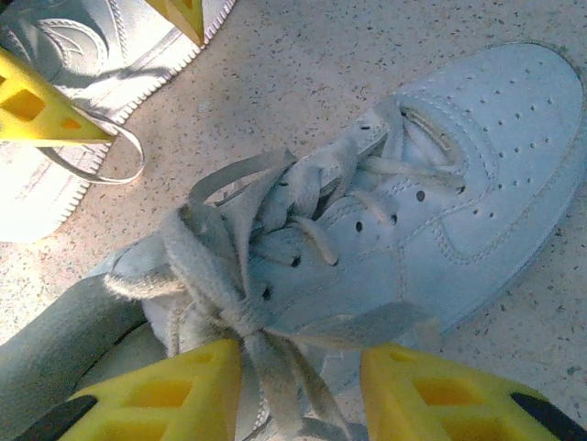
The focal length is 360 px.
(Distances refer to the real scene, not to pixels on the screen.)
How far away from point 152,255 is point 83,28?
7.36 inches

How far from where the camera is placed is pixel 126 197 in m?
0.247

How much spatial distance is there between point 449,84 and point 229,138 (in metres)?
0.142

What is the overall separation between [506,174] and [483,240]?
0.025 m

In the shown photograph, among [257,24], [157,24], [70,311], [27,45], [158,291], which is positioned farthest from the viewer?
[257,24]

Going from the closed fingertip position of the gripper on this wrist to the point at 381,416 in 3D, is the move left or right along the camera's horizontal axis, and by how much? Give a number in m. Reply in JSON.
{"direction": "right", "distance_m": 0.017}

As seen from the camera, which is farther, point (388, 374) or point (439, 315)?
point (439, 315)

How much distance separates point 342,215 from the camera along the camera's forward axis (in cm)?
11.6

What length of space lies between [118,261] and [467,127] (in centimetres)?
12.6

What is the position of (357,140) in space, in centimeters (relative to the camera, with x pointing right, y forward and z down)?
(2.2, 12.6, -2.9)

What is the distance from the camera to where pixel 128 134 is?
9.77 inches

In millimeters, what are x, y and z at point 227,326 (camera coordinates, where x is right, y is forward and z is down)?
(-17, 92, 26)

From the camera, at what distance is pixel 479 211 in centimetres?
12.8

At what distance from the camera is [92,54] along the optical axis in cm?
21.5

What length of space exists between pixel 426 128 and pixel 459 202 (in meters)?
0.029

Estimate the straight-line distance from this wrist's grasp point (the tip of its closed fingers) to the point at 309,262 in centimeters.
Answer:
2.8

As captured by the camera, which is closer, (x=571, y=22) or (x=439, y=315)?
(x=439, y=315)

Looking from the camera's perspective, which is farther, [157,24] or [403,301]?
[157,24]

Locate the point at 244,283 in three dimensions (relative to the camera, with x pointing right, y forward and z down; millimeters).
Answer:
(-13, 90, 15)

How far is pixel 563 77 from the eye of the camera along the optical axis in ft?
0.454

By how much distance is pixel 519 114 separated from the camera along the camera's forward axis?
0.442ft

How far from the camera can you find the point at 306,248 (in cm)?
10.9

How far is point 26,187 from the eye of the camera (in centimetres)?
22.1

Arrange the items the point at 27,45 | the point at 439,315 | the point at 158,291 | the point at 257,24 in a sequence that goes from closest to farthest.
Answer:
the point at 158,291 < the point at 439,315 < the point at 27,45 < the point at 257,24

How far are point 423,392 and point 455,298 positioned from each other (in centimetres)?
7.4

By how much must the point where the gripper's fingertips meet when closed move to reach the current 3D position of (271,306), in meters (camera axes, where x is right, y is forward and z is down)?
(-0.008, 0.008, -0.012)

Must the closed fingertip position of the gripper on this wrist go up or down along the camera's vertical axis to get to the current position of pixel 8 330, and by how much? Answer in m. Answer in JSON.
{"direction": "down", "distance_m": 0.037}
